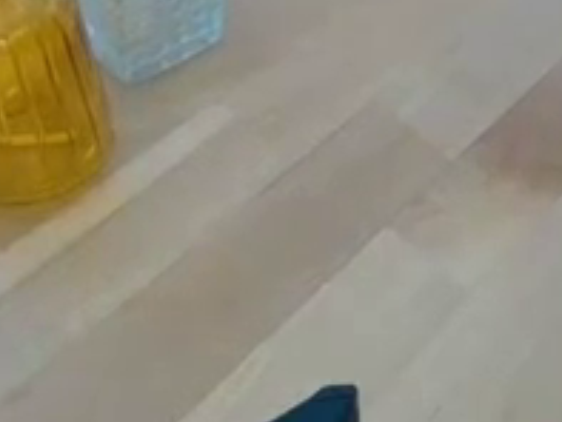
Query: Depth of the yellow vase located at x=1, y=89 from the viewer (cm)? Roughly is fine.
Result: 34 cm
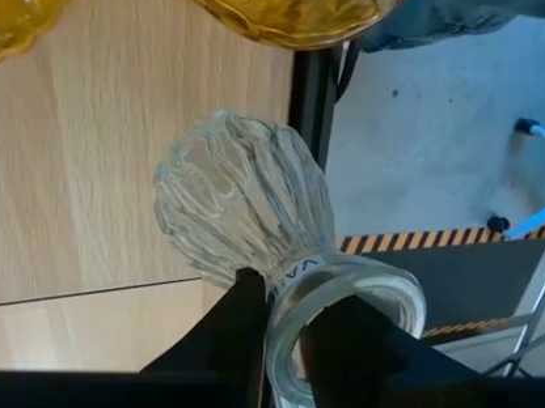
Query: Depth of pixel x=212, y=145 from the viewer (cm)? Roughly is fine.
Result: 12 cm
